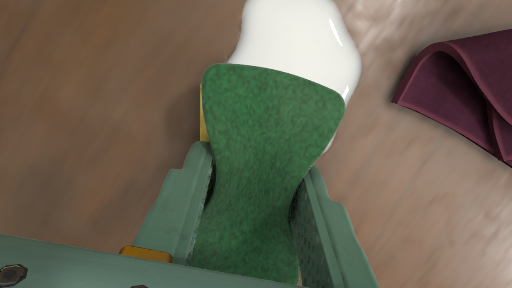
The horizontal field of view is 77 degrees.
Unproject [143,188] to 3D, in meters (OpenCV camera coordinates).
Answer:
(-0.066, 0.026, 0.189)

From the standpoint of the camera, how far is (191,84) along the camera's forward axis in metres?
0.181

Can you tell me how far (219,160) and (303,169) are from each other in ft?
0.116

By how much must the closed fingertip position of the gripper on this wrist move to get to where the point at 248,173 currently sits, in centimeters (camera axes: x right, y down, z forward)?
(-0.2, 0.0, -1.5)

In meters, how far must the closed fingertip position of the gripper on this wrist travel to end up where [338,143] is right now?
0.065

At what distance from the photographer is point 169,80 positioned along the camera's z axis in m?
0.180

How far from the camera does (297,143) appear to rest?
13.5cm

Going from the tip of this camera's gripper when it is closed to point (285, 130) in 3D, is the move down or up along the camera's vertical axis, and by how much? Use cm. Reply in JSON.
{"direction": "up", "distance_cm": 1.8}

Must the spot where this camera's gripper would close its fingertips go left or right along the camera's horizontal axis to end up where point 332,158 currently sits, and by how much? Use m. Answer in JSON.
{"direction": "right", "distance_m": 0.047}

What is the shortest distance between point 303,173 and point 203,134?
0.052m

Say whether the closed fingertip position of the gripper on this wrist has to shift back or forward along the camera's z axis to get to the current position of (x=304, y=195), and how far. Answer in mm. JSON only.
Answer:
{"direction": "back", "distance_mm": 25}

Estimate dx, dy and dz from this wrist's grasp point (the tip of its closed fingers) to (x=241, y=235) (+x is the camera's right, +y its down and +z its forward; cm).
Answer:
(-0.5, 2.8, -1.0)

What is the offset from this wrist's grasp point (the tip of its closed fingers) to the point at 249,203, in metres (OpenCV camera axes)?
(-0.002, 0.013, -0.012)

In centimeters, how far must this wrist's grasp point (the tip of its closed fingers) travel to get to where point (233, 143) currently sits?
2.5

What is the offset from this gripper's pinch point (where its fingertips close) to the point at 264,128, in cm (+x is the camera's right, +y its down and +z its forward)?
(0.5, -1.9, -1.7)

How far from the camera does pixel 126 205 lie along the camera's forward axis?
190mm

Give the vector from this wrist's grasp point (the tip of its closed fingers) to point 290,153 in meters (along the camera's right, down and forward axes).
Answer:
(0.016, -0.009, -0.017)

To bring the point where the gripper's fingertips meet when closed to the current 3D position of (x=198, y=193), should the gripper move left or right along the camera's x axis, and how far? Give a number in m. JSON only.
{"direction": "left", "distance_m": 0.018}

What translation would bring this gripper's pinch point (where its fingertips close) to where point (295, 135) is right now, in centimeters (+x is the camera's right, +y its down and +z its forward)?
(1.8, -1.6, -1.8)

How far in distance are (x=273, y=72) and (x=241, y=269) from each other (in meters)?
0.088
